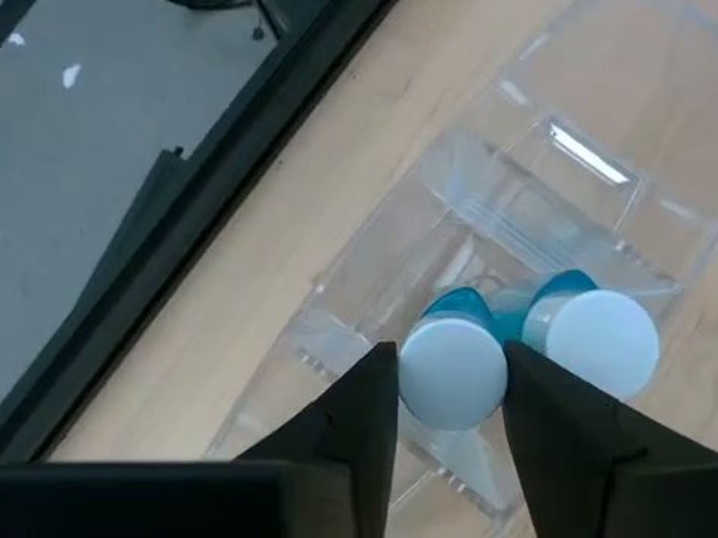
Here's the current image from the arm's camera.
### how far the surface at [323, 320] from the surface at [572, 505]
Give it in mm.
Just about 129 mm.

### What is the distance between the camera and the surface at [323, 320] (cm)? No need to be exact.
The camera is 19 cm from the surface at [323, 320].

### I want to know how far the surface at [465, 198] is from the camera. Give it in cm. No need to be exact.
Roughly 18 cm from the viewpoint.

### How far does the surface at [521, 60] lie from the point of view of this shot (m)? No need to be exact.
About 0.18 m from the camera.

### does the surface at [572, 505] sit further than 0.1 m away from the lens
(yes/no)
No

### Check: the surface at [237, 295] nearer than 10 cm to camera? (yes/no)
No

